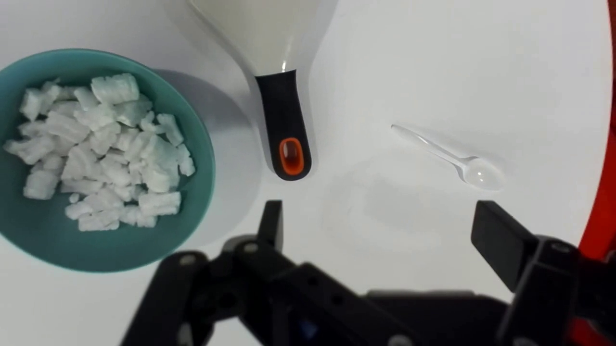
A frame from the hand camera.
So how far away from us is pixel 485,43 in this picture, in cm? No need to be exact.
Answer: 35 cm
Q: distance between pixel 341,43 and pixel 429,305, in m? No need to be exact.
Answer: 0.28 m
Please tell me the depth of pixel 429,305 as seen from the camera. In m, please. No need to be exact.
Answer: 0.09 m
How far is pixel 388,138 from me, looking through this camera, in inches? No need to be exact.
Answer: 14 in
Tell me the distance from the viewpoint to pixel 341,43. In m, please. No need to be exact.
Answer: 0.33 m
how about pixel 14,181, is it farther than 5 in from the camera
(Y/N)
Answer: Y
